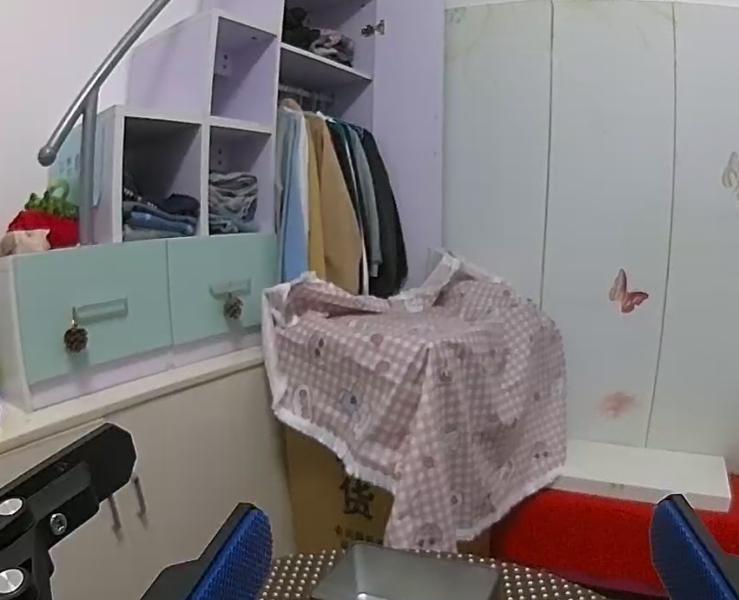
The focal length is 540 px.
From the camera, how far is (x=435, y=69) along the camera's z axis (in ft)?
5.746

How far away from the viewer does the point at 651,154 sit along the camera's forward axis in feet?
4.796

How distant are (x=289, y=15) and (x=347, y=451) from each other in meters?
1.329

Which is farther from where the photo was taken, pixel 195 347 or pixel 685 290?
pixel 685 290

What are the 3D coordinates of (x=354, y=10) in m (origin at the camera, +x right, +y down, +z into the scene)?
(-0.094, -1.108, 1.849)

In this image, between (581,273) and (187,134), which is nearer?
(187,134)

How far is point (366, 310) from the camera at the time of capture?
1461 mm

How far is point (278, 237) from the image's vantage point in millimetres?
1479

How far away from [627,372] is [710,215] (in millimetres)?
577

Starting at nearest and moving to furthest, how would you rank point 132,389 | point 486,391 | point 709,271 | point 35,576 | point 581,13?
point 35,576 < point 132,389 < point 486,391 < point 709,271 < point 581,13

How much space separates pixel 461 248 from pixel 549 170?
40.2cm

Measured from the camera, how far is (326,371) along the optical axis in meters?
1.227

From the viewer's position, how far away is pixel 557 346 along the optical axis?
1.555 metres

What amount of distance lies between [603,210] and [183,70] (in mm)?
1302

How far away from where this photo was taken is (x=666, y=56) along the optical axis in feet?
4.580

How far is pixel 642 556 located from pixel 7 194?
6.422 ft

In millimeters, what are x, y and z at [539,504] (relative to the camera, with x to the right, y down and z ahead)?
(473, 575, 1381)

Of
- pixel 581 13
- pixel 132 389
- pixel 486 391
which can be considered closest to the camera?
pixel 132 389

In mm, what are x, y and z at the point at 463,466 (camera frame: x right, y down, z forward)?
(205, 370, 1141)

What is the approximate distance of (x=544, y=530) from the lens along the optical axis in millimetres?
1379

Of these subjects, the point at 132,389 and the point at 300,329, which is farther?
the point at 300,329

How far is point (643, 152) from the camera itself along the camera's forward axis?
1.474 m

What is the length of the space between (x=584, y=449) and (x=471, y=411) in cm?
63.8
